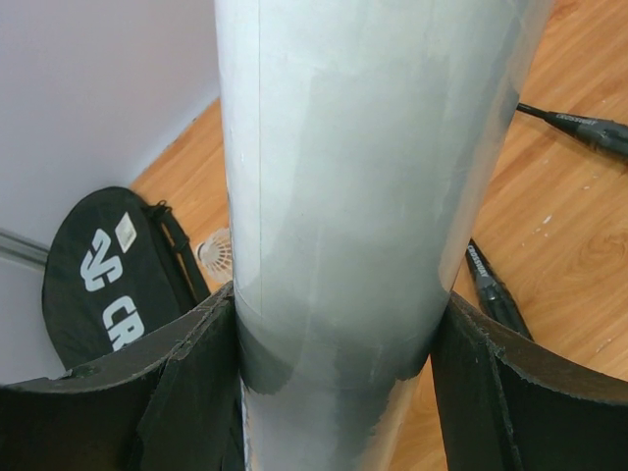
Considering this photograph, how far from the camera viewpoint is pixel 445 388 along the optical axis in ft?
0.394

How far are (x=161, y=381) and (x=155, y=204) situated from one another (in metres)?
0.598

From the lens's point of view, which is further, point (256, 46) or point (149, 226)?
point (149, 226)

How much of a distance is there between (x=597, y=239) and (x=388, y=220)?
29.5 cm

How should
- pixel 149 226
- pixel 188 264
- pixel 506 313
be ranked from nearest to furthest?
pixel 506 313
pixel 188 264
pixel 149 226

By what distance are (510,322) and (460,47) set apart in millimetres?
272

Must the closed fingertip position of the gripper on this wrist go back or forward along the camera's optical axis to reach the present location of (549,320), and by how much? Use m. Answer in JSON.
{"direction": "forward", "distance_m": 0.144}

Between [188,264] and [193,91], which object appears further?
[193,91]

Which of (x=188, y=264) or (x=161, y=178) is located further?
(x=161, y=178)

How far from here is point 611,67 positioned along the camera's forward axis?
34.4cm

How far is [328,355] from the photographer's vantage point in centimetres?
9.7

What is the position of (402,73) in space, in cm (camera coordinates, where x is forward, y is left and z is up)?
(6.1, -1.3, 2.4)

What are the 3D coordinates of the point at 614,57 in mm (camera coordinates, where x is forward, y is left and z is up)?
(345, -258, 153)

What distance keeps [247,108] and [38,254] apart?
0.790 m

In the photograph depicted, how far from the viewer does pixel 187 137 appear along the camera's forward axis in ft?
2.174

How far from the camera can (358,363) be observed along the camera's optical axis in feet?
0.324

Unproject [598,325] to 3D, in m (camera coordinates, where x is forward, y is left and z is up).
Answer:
(0.275, -0.194, -0.062)

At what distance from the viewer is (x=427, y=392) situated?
1.050 ft

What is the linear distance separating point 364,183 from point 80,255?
0.702m

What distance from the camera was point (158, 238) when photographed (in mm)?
570

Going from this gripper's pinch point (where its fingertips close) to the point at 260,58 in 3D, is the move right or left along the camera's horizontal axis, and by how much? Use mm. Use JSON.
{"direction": "left", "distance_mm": 17}

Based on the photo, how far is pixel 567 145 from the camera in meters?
0.337

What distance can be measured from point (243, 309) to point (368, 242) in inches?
1.65

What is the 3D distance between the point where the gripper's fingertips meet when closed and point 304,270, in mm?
67

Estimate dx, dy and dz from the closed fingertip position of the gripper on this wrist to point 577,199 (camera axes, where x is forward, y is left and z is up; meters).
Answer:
(0.167, -0.197, 0.047)

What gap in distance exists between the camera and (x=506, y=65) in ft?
0.212

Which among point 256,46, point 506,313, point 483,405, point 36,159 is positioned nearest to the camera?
point 256,46
